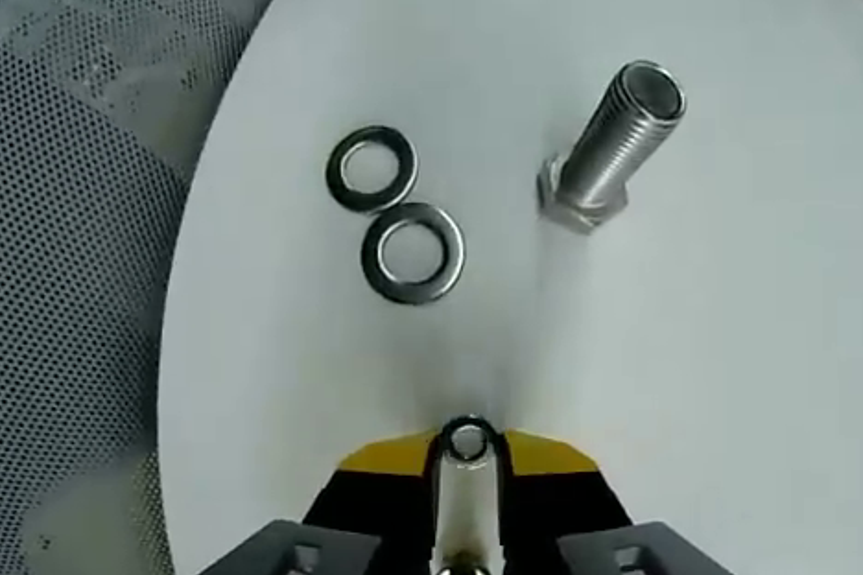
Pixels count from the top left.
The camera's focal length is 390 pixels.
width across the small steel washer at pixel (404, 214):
36 millimetres
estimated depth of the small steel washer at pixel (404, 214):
141 millimetres
